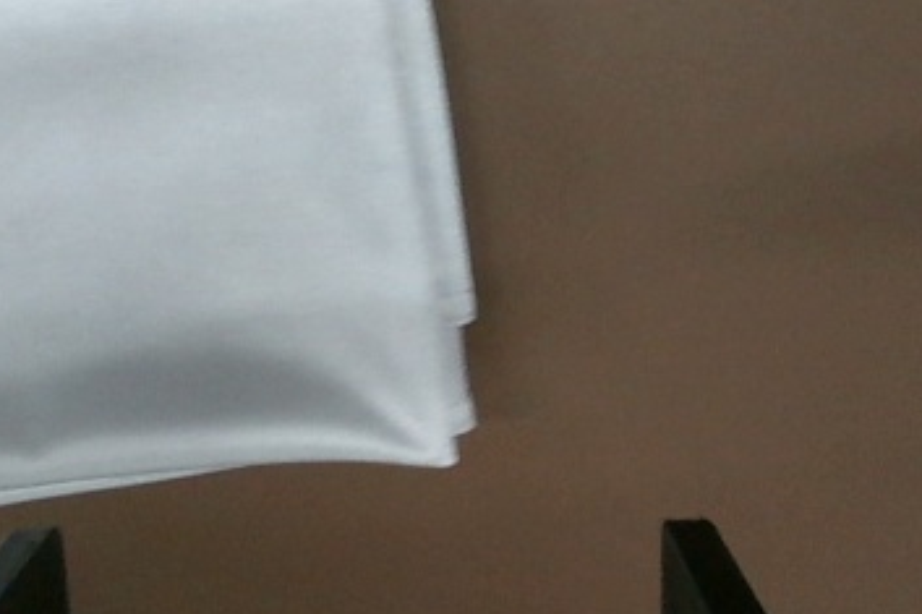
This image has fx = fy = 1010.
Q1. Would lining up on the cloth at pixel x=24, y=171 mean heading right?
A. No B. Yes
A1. A

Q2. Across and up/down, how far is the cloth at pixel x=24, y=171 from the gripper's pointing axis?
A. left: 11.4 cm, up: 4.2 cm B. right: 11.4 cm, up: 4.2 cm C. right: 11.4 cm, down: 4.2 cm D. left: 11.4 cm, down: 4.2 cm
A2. A

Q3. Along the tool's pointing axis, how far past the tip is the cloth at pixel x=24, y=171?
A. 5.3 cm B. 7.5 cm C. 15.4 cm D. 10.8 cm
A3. C

